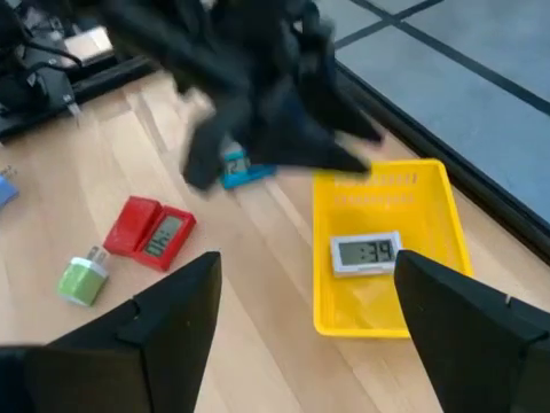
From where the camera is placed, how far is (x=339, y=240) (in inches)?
13.08

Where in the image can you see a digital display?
(364, 252)

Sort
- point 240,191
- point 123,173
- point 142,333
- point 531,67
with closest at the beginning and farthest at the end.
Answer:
point 142,333 → point 240,191 → point 123,173 → point 531,67

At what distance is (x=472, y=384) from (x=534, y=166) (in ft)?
5.335

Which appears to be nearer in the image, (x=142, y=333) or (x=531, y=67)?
(x=142, y=333)

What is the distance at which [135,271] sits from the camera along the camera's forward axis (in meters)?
0.360

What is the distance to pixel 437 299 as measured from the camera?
0.272 ft

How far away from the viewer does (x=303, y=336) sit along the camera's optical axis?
0.308 m

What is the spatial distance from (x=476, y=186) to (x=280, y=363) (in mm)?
246

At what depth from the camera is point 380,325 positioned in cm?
30.5

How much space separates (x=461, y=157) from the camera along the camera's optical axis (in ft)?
1.225

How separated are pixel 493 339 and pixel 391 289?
0.876 feet

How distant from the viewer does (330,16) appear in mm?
2153

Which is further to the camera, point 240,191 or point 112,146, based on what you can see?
point 112,146

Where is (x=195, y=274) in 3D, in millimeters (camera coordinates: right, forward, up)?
(-19, 87, -16)

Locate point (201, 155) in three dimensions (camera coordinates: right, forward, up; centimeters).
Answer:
(-3.9, 19.6, 2.7)

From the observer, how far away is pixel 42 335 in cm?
33.3

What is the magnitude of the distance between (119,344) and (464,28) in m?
2.362
